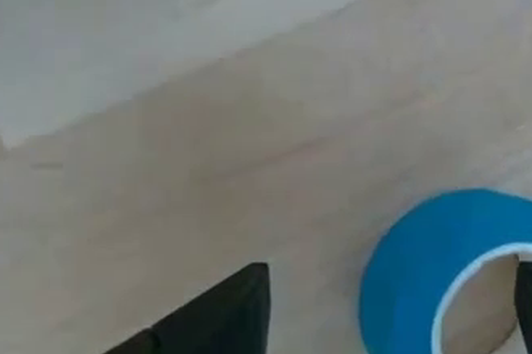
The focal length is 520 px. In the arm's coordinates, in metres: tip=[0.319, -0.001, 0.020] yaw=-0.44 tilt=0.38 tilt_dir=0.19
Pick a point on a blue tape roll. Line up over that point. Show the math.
Blue tape roll: pixel (484, 321)
Going straight down, the gripper lands at: (352, 250)
Error right in the picture ≈ 0.039 m
Error up in the picture ≈ -0.024 m
Picture right, in the arm's axes = (cos(yaw), sin(yaw)) = (cos(-0.44), sin(-0.44)) = (0.905, -0.426)
Picture up, in the arm's axes = (-sin(yaw), cos(yaw)) = (0.426, 0.905)
Move = error right · picture right + error up · picture up = 0.039 · (0.905, -0.426) + (-0.024) · (0.426, 0.905) = (0.025, -0.038) m
New position = tip + move = (0.319, -0.001) + (0.025, -0.038) = (0.344, -0.039) m
Distance to move = √(0.025² + (-0.038)²) = 0.045 m
Lined up before moving (within 0.02 m)? 0.045 ≥ 0.02, so no
